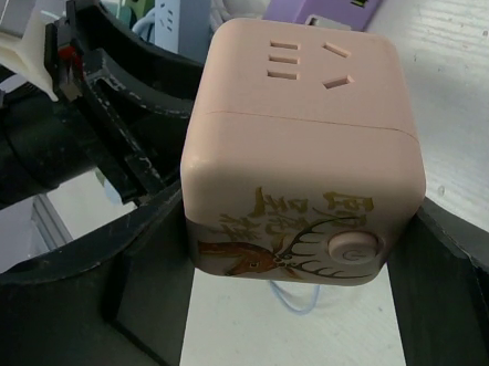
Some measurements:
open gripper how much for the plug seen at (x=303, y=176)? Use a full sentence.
The breadth of the plug seen at (x=303, y=176) is about 5.5cm.
